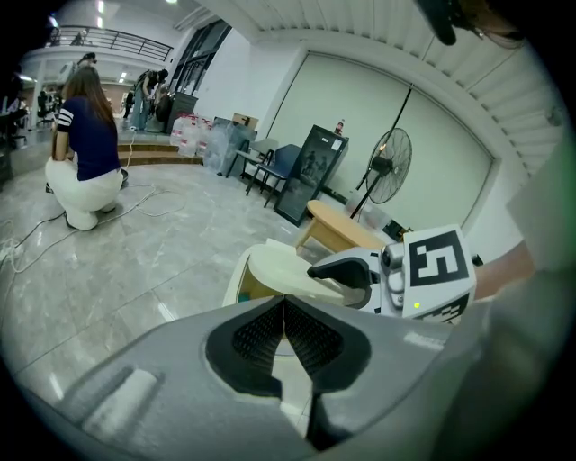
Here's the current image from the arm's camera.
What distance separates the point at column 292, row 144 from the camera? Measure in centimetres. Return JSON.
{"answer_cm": 168}
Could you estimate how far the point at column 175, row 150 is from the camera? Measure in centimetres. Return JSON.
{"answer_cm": 161}
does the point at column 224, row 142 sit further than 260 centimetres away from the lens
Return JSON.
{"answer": false}
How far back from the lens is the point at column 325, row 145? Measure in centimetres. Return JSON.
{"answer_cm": 117}
